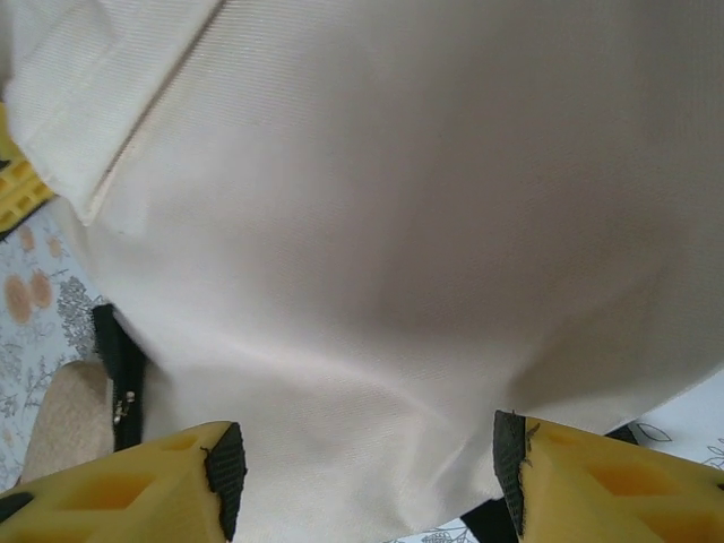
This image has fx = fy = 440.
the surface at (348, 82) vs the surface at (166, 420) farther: the surface at (166, 420)
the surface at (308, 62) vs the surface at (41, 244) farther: the surface at (41, 244)
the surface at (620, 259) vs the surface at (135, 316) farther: the surface at (135, 316)
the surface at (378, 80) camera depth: 13.4 centimeters
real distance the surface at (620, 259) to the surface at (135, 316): 18.4 centimeters
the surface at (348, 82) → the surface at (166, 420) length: 16.2 centimeters
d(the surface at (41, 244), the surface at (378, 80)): 30.8 centimeters
